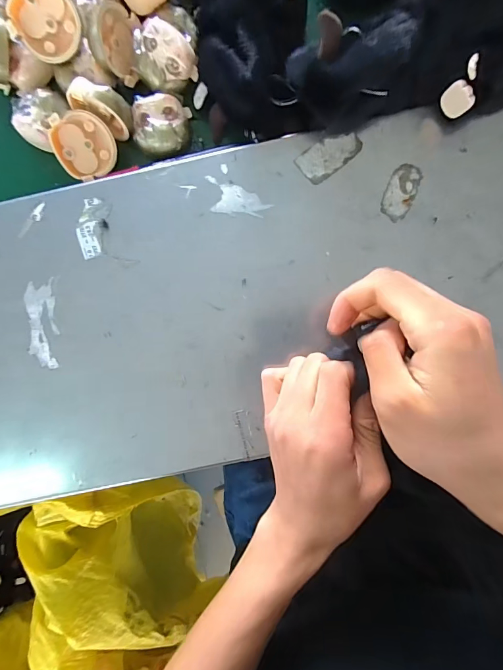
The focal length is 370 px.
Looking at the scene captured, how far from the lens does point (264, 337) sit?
0.289m

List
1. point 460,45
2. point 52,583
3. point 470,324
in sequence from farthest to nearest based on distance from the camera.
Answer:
point 52,583
point 460,45
point 470,324

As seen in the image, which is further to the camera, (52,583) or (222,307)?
(52,583)

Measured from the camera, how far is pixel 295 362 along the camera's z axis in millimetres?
265

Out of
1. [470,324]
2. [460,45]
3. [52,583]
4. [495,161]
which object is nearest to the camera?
[470,324]

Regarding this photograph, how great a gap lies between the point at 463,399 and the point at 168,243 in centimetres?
22.6

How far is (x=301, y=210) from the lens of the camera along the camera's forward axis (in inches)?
11.26

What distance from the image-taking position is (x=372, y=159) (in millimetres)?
282

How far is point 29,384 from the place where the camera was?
0.301 meters

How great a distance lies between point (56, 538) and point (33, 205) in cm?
40.7

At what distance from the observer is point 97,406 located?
0.297 meters

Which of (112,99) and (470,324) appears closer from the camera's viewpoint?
(470,324)

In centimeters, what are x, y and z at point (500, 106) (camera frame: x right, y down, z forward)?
(18.4, -16.9, 27.3)

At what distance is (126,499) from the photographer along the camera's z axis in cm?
48.4

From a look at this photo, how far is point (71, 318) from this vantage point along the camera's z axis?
0.295m

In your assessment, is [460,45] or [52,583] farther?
[52,583]

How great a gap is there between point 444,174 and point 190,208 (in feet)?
0.637

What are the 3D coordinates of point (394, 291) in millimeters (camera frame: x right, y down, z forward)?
(77, -23, 199)

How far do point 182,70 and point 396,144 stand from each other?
0.177m

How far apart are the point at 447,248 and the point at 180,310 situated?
21.2cm

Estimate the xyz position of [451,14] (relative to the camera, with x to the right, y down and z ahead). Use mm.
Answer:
(130, -209, 241)

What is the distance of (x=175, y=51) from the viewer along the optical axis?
0.280 m

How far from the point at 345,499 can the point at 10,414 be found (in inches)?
10.62
